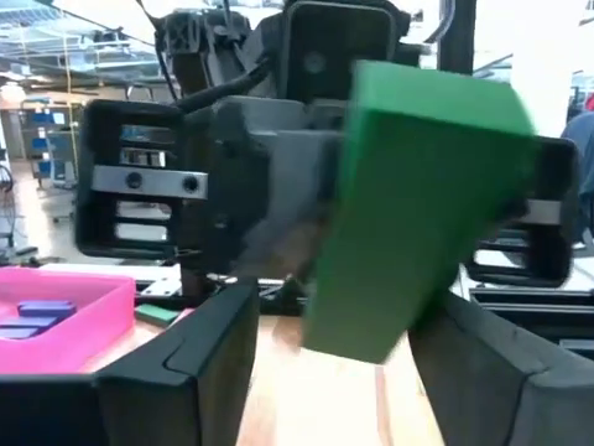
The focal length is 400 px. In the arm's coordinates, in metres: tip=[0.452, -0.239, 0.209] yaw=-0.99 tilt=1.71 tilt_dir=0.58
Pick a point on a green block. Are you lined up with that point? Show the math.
Green block: pixel (441, 148)
Spot straight below the gripper: below the image
Gap right in the image ≈ 0.013 m
Gap up in the image ≈ -0.038 m, ignoring height (the point only appears above the landing spot because of the viewpoint)
Image right, in the arm's axes = (cos(yaw), sin(yaw)) = (cos(-0.99), sin(-0.99)) = (0.549, -0.836)
Image up, in the arm's axes = (-sin(yaw), cos(yaw)) = (0.836, 0.549)
Move = gap right × image right + gap up × image up = 0.013 × (0.549, -0.836) + (-0.038) × (0.836, 0.549) = (-0.025, -0.032) m
Goal = tip + move = (0.452, -0.239) + (-0.025, -0.032) = (0.427, -0.271) m
Length of the move = √((-0.025)² + (-0.032)²) = 0.041 m
Lined up (within 0.02 m)? 0.041 ≥ 0.02, so no
